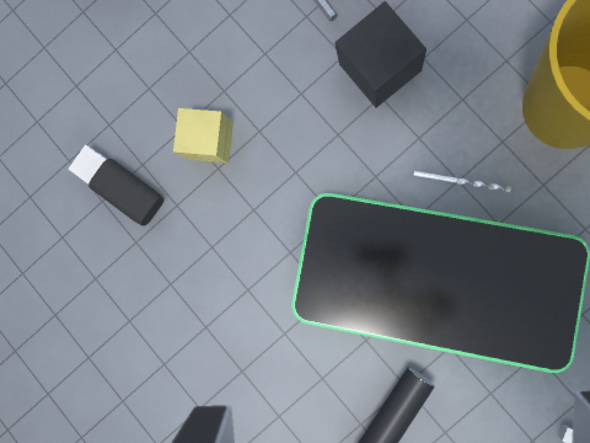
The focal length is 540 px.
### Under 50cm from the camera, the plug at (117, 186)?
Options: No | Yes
Yes

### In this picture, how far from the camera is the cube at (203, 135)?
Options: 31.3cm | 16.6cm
31.3cm

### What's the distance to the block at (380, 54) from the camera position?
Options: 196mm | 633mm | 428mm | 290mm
290mm

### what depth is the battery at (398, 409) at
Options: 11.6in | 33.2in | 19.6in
11.6in

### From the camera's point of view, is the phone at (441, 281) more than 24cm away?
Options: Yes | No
Yes

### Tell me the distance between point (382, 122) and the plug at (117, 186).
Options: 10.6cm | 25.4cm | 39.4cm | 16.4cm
16.4cm

